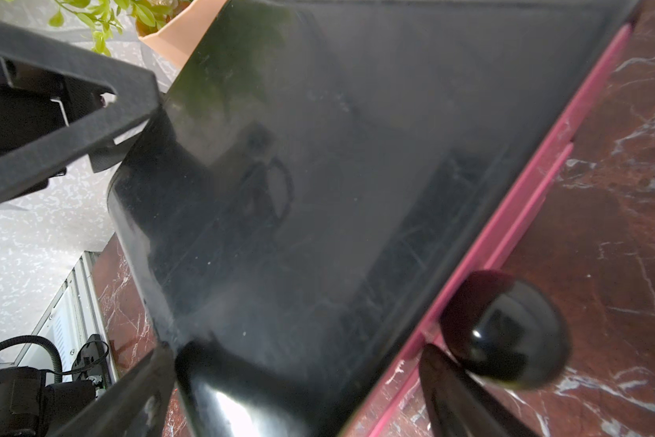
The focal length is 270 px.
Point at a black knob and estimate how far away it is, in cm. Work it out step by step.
Position in the image: (503, 325)
Edges: (484, 377), (531, 284)
Size in the image = √((531 − 484)² + (377 − 284)²) = 104 px
Real size ≈ 2.7 cm
Depth = focal length × real size / size in the image = 270 × 2.7 / 104 = 7.0 cm
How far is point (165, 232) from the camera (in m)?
0.128
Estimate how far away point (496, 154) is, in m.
0.068
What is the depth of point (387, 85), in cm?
9.2
